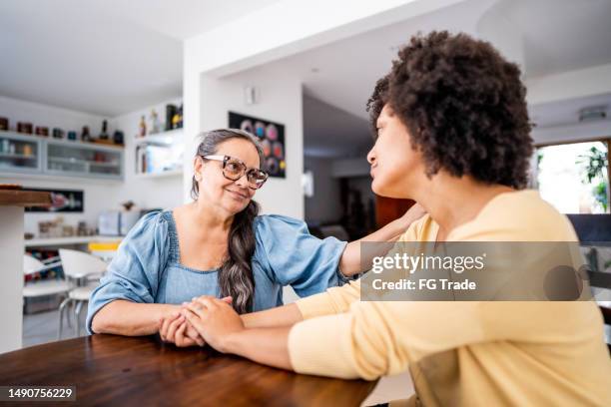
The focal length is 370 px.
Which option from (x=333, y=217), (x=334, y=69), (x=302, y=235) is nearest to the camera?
(x=302, y=235)

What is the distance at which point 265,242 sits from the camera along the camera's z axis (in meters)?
1.33

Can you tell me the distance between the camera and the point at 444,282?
688 millimetres

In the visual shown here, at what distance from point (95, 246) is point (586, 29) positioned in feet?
18.9

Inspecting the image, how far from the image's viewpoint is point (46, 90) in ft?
16.2

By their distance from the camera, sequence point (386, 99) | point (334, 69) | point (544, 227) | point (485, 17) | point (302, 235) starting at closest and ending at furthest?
1. point (544, 227)
2. point (386, 99)
3. point (302, 235)
4. point (485, 17)
5. point (334, 69)

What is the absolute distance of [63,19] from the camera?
3170 mm

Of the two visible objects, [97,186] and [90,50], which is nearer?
[90,50]

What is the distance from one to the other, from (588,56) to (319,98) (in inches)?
134

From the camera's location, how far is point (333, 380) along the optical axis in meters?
0.64

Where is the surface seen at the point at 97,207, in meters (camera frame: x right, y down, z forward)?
(-3.43, 0.07, 6.13)

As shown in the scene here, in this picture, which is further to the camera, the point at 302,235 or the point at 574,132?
the point at 574,132

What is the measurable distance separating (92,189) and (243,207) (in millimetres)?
5733

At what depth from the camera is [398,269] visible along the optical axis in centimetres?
105

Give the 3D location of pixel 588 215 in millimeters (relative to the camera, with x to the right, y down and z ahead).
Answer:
(1494, 66, 1962)

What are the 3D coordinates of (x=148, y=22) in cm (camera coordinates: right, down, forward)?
(-137, -158, 324)

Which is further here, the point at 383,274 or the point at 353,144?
the point at 353,144

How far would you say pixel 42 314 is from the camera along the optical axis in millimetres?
4656

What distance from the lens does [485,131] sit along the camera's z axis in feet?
2.29

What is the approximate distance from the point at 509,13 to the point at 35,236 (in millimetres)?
6530

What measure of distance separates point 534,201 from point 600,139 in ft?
24.3

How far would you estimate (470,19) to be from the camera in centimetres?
344

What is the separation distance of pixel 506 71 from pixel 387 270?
22.9 inches
